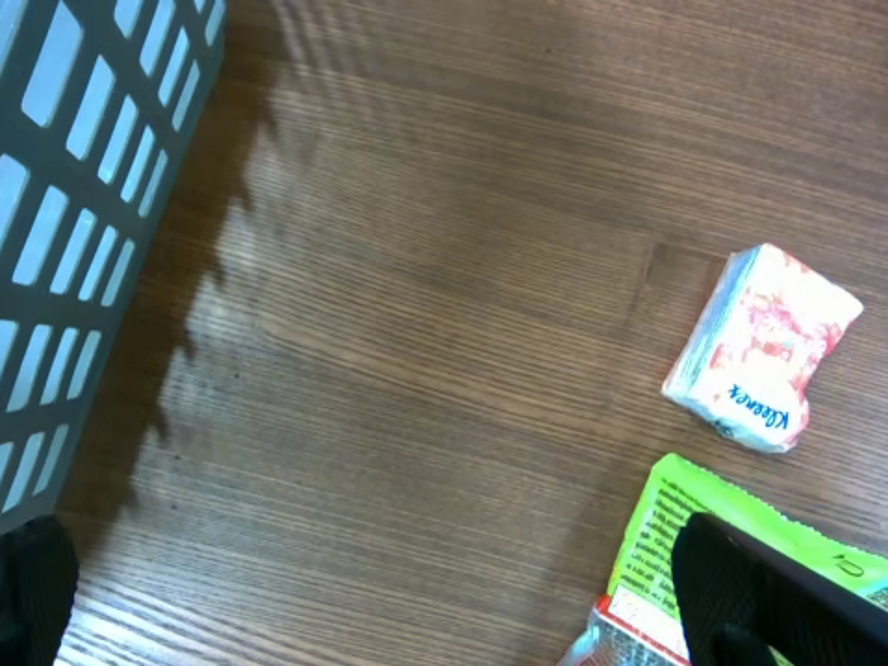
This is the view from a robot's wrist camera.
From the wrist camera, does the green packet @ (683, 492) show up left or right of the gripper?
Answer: Right
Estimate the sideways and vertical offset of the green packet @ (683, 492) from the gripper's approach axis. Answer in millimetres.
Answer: Right: 130 mm, then down: 99 mm
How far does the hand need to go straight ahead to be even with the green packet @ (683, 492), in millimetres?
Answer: 128 mm
